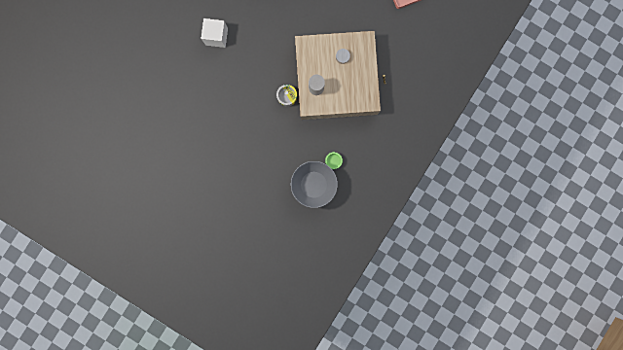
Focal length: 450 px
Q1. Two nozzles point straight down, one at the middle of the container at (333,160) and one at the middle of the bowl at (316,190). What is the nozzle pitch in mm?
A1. 64

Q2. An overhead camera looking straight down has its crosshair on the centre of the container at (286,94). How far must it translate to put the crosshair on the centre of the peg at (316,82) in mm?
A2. 61

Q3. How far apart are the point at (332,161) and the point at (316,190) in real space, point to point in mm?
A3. 67

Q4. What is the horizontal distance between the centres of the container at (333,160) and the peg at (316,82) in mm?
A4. 147

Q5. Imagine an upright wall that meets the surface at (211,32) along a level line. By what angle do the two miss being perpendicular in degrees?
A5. 0

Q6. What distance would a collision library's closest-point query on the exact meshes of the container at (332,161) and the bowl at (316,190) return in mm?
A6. 9

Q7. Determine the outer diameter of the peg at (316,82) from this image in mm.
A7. 31

